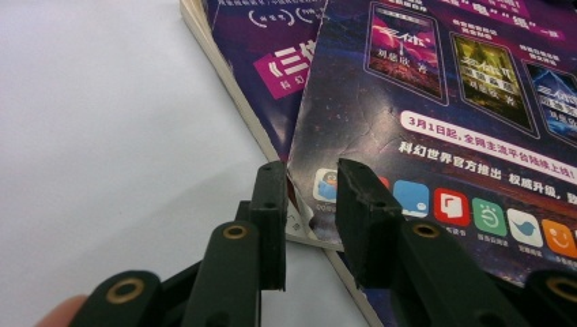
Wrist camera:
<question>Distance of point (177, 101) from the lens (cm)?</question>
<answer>Maybe 14.3 centimetres.</answer>
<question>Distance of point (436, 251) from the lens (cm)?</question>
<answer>Maybe 6.0 centimetres.</answer>
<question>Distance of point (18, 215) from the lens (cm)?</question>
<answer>Maybe 10.3 centimetres.</answer>
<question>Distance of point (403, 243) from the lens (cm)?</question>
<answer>Maybe 6.5 centimetres.</answer>
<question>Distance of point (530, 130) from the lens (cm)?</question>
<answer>Maybe 14.0 centimetres.</answer>
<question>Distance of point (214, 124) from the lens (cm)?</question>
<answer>Maybe 14.1 centimetres.</answer>
